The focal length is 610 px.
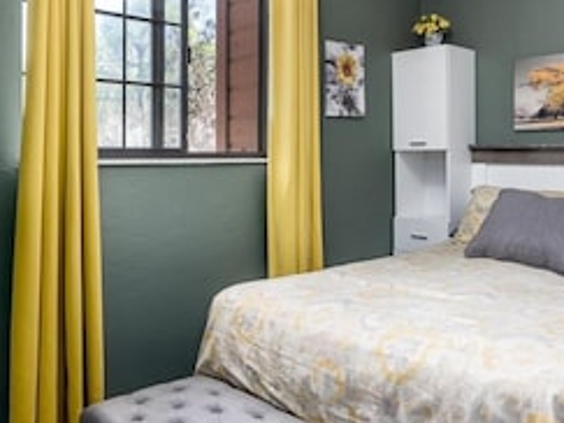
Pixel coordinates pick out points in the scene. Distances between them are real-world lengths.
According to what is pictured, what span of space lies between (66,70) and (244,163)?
41.3 inches

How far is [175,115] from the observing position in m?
2.89

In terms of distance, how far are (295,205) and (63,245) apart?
120 cm

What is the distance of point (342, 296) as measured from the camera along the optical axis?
2.17 meters

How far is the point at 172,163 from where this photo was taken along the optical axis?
9.14 feet

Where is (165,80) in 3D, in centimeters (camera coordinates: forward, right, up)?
(285, -55, 63)

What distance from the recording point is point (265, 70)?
10.4 ft

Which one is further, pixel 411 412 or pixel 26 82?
pixel 26 82

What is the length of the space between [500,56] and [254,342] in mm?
2546

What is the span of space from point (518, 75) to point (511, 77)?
58 millimetres

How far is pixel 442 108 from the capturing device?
3.60 metres

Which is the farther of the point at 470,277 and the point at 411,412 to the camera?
the point at 470,277

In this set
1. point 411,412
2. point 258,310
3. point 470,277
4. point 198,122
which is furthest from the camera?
point 198,122

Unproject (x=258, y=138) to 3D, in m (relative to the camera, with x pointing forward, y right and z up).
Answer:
(3.21, -0.12, 0.40)

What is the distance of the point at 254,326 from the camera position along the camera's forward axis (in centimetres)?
208

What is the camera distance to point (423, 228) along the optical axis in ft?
12.5

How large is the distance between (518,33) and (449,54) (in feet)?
1.41

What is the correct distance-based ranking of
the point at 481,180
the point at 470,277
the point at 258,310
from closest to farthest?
the point at 258,310 → the point at 470,277 → the point at 481,180

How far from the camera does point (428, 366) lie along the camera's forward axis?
1612 mm

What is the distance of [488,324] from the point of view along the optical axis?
1820 mm

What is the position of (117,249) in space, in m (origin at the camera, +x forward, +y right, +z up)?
(2.65, -0.70, -0.15)

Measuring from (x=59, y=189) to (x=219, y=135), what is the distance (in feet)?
3.39

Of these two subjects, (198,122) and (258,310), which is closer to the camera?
(258,310)
